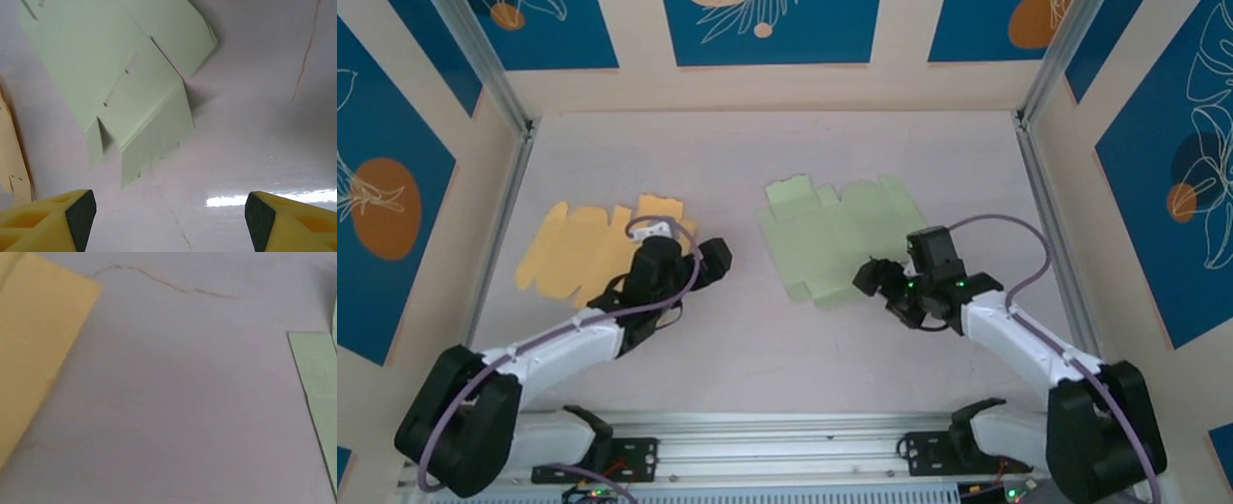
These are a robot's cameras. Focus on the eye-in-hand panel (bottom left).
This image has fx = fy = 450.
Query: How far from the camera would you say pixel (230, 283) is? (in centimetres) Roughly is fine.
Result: Estimated at 27 centimetres.
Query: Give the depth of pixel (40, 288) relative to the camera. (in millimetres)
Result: 202 millimetres or so.
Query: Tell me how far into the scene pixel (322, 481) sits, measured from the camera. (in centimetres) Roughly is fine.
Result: Somewhere near 24 centimetres.
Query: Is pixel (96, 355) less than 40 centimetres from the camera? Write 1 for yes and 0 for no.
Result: 1
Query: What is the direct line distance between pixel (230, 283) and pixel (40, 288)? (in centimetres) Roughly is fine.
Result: ~11 centimetres
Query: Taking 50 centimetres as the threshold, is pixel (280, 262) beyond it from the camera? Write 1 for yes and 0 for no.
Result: 0
